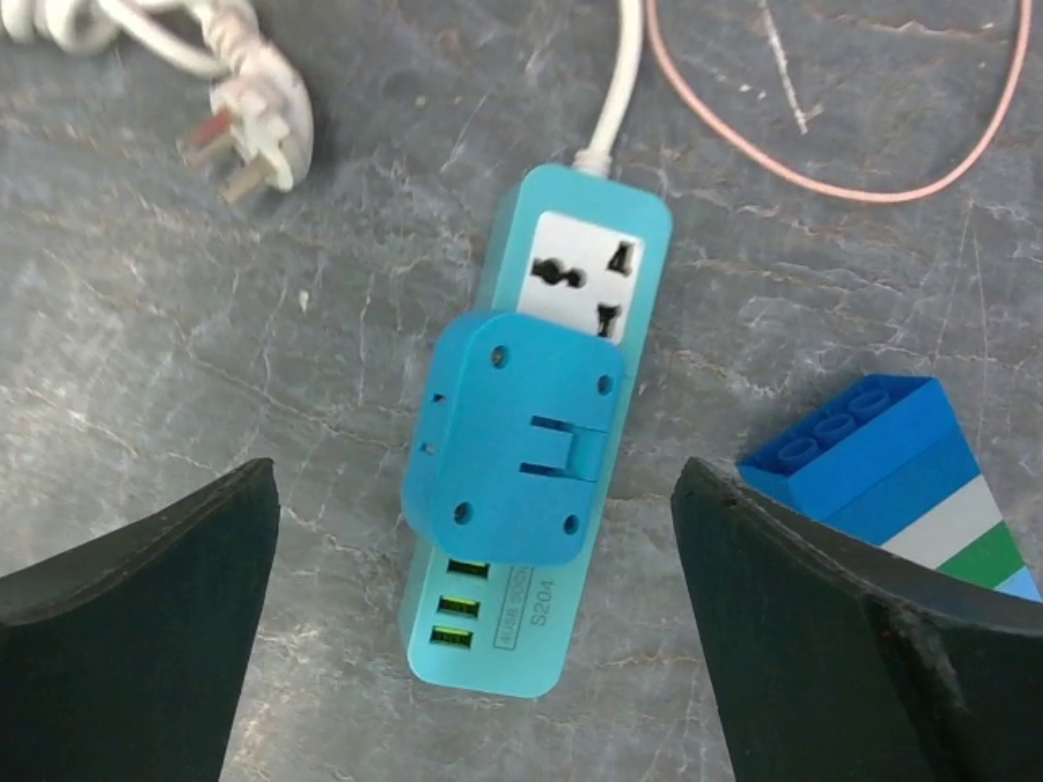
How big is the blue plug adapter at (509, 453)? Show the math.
Physical size ≈ 6.3 cm
Endpoints: (484, 559), (541, 319)
Apparent size = √((541 − 484)² + (559 − 319)²) = 247 px
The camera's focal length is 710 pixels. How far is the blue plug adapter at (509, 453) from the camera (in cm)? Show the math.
Distance from the camera = focal length × physical size ÷ apparent size = 710 × 6.3 ÷ 247 = 18.1 cm
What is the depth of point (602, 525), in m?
0.248
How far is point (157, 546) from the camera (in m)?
0.096
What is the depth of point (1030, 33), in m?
0.267
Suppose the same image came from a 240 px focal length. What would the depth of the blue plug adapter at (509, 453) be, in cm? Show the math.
Distance from the camera = focal length × physical size ÷ apparent size = 240 × 6.3 ÷ 247 = 6.1 cm
